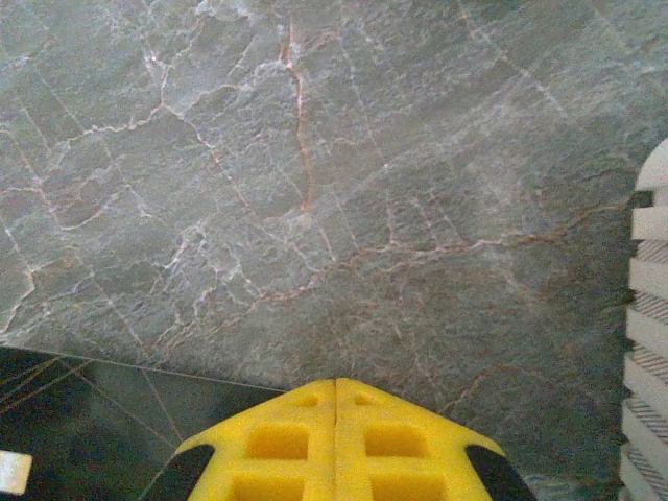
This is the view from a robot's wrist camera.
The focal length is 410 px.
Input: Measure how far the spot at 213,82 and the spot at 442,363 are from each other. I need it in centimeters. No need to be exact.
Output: Around 8 centimeters.
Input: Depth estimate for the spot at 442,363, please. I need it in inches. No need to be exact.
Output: Around 4 inches.
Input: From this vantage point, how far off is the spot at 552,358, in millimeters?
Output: Around 87 millimeters.
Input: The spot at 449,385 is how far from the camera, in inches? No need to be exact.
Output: Around 4 inches.
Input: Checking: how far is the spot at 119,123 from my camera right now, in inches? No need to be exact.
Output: Around 4 inches.
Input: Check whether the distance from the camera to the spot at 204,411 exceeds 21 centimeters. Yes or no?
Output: No.
